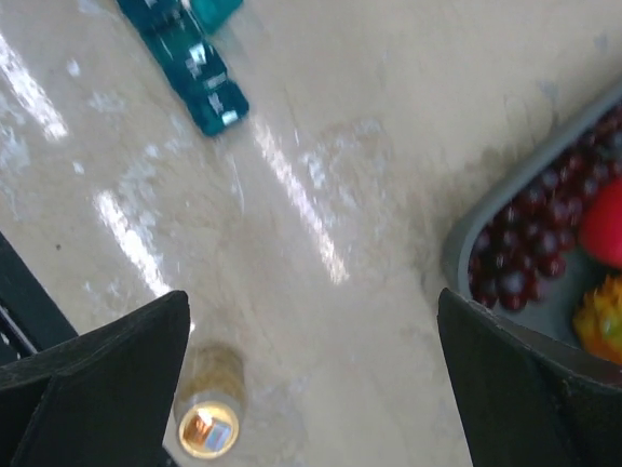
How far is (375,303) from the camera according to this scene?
1.225 ft

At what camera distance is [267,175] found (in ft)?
1.13

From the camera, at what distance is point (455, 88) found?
14.44 inches

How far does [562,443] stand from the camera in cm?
7.2

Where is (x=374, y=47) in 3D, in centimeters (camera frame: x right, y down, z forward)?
(5.2, -15.2, 34.9)

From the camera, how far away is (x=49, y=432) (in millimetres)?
69

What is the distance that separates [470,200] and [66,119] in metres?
0.33

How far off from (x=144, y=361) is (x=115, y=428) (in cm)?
1.8

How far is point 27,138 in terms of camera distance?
1.008 feet

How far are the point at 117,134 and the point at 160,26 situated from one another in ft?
0.27

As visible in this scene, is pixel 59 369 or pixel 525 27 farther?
pixel 525 27

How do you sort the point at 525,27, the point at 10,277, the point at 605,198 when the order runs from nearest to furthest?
the point at 10,277 → the point at 605,198 → the point at 525,27

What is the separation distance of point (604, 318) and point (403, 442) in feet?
0.69

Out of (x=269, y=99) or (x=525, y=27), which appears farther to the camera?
(x=525, y=27)

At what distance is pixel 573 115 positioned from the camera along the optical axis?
378 mm

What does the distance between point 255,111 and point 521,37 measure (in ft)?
0.80

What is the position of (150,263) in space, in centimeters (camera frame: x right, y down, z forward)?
(-12.5, 2.3, 33.3)

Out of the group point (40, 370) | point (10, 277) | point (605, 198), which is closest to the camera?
point (40, 370)

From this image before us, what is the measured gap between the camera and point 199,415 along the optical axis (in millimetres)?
257

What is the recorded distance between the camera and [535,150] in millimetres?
368

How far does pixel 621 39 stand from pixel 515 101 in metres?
0.12

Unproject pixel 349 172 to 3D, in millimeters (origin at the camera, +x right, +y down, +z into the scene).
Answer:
(32, -51, 356)

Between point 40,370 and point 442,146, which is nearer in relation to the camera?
point 40,370
